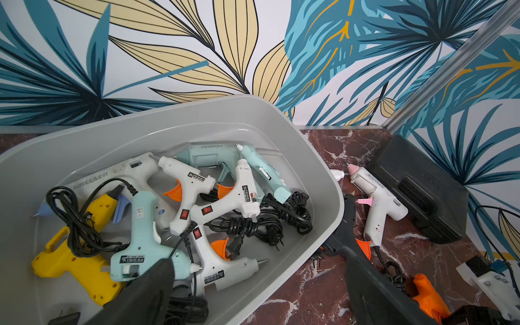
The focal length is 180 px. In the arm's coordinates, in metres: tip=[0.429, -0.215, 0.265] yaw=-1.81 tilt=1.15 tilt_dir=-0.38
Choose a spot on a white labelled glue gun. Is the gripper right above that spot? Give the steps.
White labelled glue gun: pixel (195, 184)
Where the gripper would land: (215, 294)
Error right in the image ≈ -0.056 m
Error up in the image ≈ 0.146 m
Image right, in the arm's axes = (cos(yaw), sin(yaw)) = (cos(-1.81), sin(-1.81)) = (-0.237, -0.972)
Image up, in the arm's axes = (-sin(yaw), cos(yaw)) = (0.972, -0.237)
Move = error right × image right + error up × image up = -0.056 × (-0.237, -0.972) + 0.146 × (0.972, -0.237) = (0.155, 0.020) m
Target = tip + move = (0.429, -0.215) + (0.155, 0.020) = (0.584, -0.195) m
Length of the move = √(0.155² + 0.020²) = 0.156 m
Lined up (within 0.02 m)? 0.156 ≥ 0.02, so no
